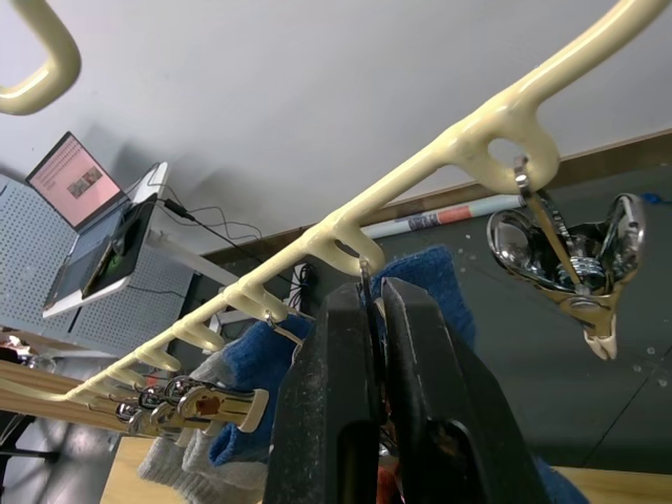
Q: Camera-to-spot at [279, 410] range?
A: 0.066 meters
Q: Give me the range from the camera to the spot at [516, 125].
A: 0.083 meters
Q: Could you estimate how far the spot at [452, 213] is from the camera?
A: 1.150 meters
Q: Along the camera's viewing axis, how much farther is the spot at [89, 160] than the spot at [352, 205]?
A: 0.994 meters
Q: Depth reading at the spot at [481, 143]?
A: 0.088 meters
